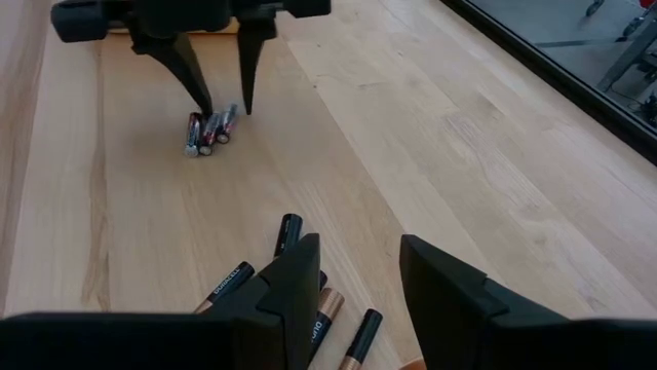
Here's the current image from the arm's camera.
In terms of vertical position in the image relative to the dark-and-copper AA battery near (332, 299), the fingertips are further up.
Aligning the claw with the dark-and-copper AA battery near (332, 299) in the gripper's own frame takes 0.010 metres to the left and 0.071 metres down.
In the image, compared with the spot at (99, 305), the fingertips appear higher.
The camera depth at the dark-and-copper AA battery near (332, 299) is 0.192 metres.
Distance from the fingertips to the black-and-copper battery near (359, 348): 0.096 metres.
